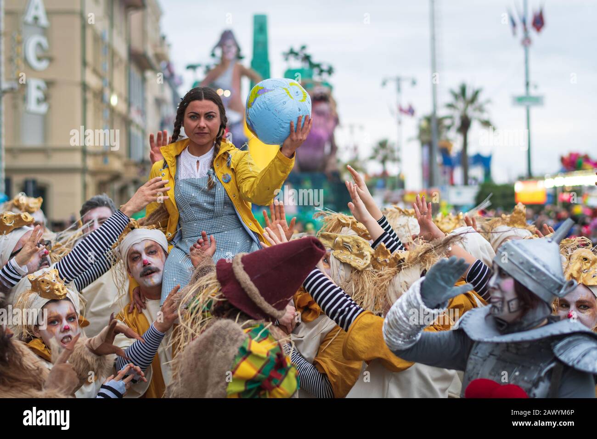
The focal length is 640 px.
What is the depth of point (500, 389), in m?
2.303
